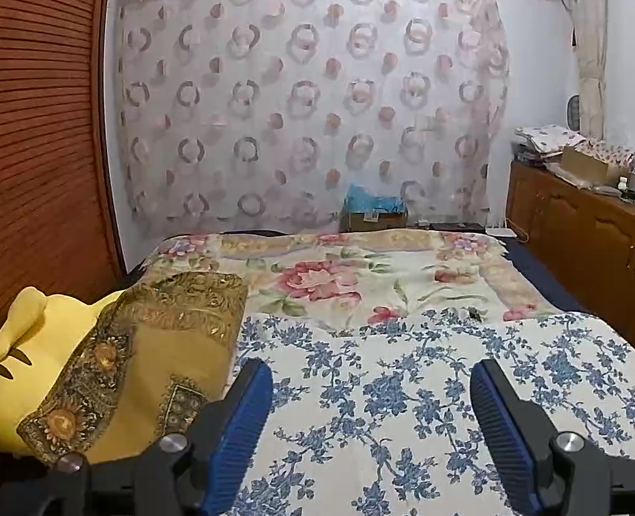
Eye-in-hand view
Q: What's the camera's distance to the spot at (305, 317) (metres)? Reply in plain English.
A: 1.04 meters from the camera.
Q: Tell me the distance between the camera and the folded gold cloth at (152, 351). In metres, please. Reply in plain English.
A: 0.35 meters from the camera.
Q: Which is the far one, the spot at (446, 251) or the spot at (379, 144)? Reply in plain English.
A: The spot at (379, 144).
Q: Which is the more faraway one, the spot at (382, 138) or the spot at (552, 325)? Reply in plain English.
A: It would be the spot at (382, 138).
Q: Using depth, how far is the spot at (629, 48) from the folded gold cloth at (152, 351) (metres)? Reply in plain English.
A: Approximately 2.40 meters.
